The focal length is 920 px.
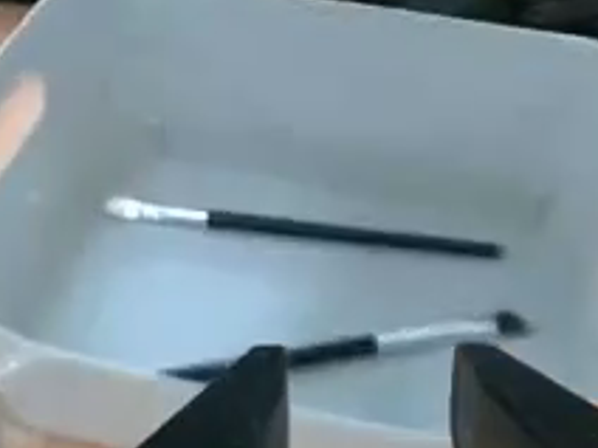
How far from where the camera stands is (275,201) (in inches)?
13.56

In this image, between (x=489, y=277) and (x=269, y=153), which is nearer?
(x=489, y=277)

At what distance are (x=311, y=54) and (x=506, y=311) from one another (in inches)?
4.28

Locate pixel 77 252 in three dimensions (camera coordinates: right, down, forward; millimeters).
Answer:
(-79, 10, 327)

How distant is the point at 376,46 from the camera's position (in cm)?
30.2

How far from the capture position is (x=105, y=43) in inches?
12.58

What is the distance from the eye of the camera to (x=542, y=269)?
1.042 feet

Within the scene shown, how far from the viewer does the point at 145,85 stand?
0.337 metres

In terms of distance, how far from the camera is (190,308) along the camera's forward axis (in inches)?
12.29

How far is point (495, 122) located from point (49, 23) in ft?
0.499

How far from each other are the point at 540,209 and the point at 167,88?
14.2 cm

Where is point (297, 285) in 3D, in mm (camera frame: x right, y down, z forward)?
(-1, 22, 318)

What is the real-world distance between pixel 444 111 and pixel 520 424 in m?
0.239

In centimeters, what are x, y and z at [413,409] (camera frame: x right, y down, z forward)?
(3.5, 5.8, 28.4)

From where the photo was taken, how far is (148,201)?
0.345 m

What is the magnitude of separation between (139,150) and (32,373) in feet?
0.411

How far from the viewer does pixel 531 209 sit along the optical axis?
32.4 cm

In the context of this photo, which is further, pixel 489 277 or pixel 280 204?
pixel 280 204

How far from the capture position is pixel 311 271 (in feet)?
1.056

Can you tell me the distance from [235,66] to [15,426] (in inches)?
5.60
